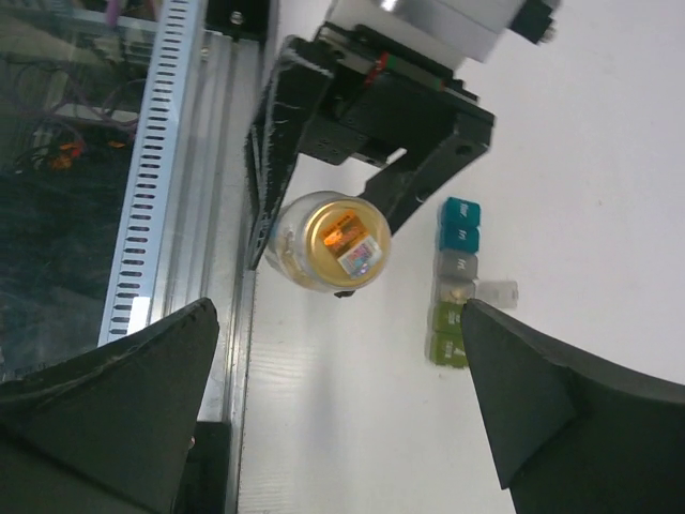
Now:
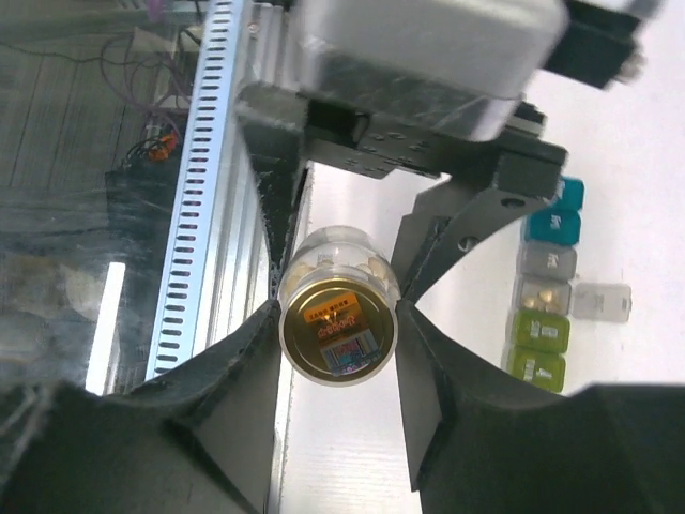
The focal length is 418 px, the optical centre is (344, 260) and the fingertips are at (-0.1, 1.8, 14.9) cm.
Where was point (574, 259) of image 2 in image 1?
[476, 263]
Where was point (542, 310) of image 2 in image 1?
[454, 303]
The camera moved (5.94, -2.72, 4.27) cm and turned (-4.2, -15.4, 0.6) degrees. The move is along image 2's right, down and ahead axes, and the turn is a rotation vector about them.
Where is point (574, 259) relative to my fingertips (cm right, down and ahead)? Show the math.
In image 1: (476, 263)
Lens distortion: small
Without the rotation = (476, 263) rotated by (4.2, 15.4, -0.6) degrees = (615, 228)
Parallax in x = 615 − 574 = 41 px
Pixels from centre = 615 − 344 = 271 px
Depth = (focal length × move right − pixels from centre × move ahead) ÷ parallax = (418 × 5.94 − 271 × 4.27) ÷ 41 = (2482.92 − 1157.17) ÷ 41 = 1325.75 ÷ 41 = 32.3 cm
Right of the camera ≈ 18.0 cm
Down from the camera ≈ 0.0 cm
Offset = (right, down, depth) − fingertips = (18.0, 0.0, 32.3) − (-0.1, 1.8, 14.9) = (18.1, -1.8, 17.4) cm
Between the fingers? no
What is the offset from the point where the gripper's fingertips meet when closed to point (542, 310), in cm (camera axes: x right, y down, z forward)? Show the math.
In image 1: (454, 303)
Lens distortion: small
Without the rotation = (454, 303) rotated by (4.2, 15.4, -0.6) degrees = (586, 273)
Parallax in x = 586 − 542 = 44 px
Pixels from centre = 586 − 344 = 242 px
Depth = (focal length × move right − pixels from centre × move ahead) ÷ parallax = (418 × 5.94 − 242 × 4.27) ÷ 44 = (2482.92 − 1033.34) ÷ 44 = 1449.58 ÷ 44 = 32.9 cm
Right of the camera ≈ 15.8 cm
Down from the camera ≈ 4.0 cm
Offset = (right, down, depth) − fingertips = (15.8, 4.0, 32.9) − (-0.1, 1.8, 14.9) = (15.9, 2.2, 18.0) cm
Between the fingers? no
